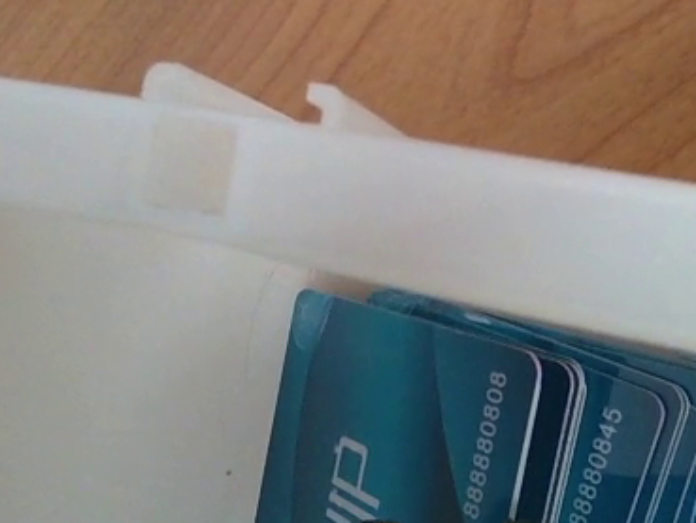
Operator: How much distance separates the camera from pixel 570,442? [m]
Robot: 0.097 m.
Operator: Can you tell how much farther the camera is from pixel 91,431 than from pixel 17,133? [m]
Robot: Depth difference is 0.038 m.
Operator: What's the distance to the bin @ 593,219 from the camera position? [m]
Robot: The bin @ 593,219 sits about 0.045 m away.
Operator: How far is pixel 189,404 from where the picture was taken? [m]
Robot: Roughly 0.118 m.
